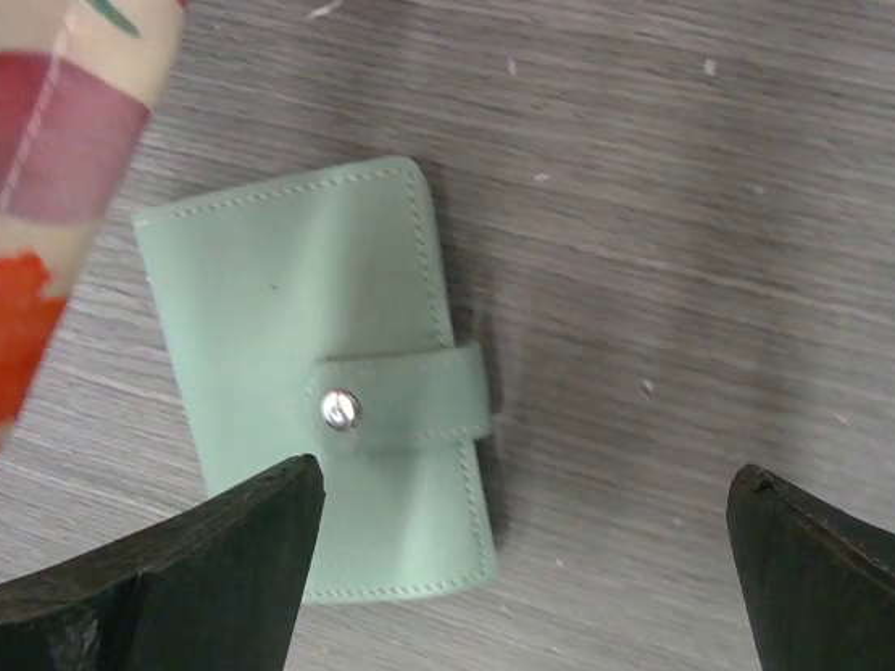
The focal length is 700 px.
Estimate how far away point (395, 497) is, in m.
0.166
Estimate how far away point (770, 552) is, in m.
0.123
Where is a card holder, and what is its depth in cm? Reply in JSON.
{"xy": [323, 370], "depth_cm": 16.0}
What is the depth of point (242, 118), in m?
0.170
